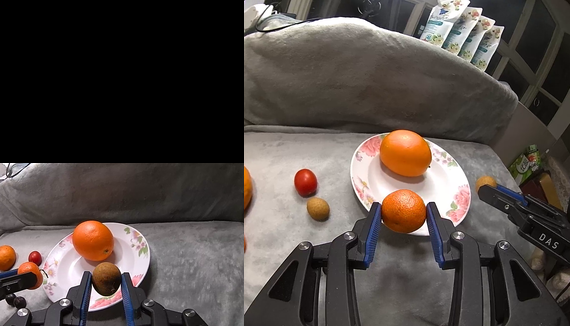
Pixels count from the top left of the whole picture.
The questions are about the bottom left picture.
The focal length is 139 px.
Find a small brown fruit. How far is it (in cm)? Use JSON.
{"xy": [106, 282], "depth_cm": 11.2}
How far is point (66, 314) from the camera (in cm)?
7.2
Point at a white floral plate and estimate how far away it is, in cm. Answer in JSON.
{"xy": [63, 270], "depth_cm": 23.7}
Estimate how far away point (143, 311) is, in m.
0.076
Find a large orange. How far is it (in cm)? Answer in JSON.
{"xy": [92, 240], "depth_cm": 20.8}
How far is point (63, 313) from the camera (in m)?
0.071
